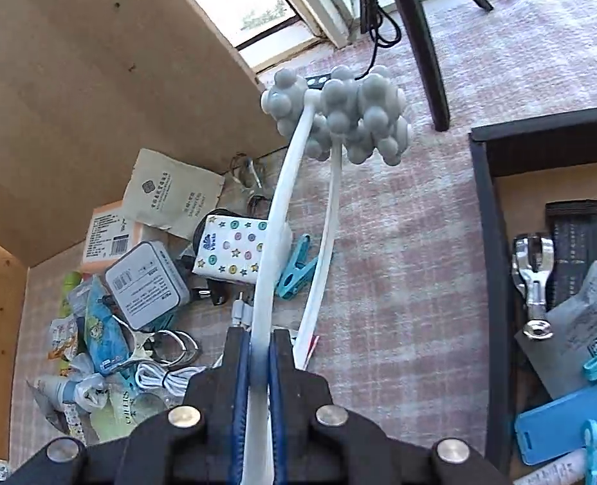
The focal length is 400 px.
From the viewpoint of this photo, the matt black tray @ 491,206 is 22 cm away.
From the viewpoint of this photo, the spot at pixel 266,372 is 11 cm away.
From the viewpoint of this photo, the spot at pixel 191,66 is 31 cm away.
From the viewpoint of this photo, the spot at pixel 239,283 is 32 cm away.
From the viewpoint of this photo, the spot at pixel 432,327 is 26 cm away.
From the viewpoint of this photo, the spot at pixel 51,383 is 40 cm away.
